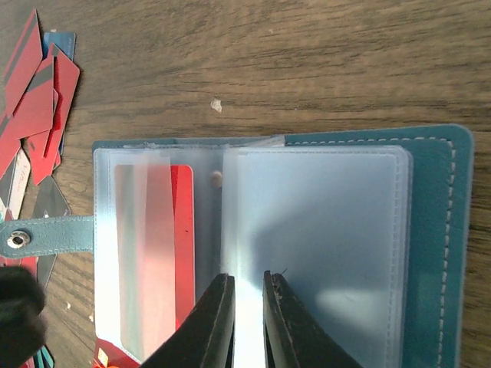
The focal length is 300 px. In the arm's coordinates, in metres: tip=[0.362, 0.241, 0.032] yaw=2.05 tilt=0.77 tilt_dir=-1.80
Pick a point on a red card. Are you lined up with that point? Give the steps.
Red card: at (26, 57)
Going straight down, the gripper lands at: (260, 286)
Gap right in the image ≈ -0.237 m
Gap up in the image ≈ 0.145 m
Image right, in the arm's axes = (cos(yaw), sin(yaw)) = (cos(2.05), sin(2.05)) = (-0.461, 0.887)
Image up, in the arm's axes = (-sin(yaw), cos(yaw)) = (-0.887, -0.461)
Move = gap right · image right + gap up · image up = -0.237 · (-0.461, 0.887) + 0.145 · (-0.887, -0.461) = (-0.019, -0.277) m
Target = tip + move = (0.362, 0.241) + (-0.019, -0.277) = (0.343, -0.036) m
Length of the move = √((-0.019)² + (-0.277)²) = 0.278 m
Lined up (within 0.02 m)? 0.278 ≥ 0.02, so no
